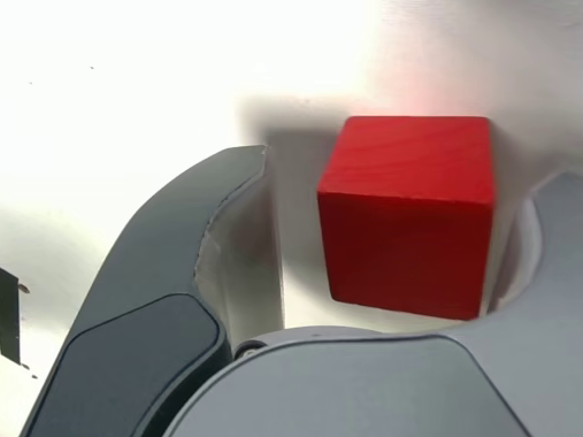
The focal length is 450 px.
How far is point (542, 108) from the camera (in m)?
0.117
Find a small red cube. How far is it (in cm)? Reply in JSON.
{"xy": [408, 214], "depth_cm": 10.3}
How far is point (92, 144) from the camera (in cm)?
18.6
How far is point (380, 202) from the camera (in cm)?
10.4
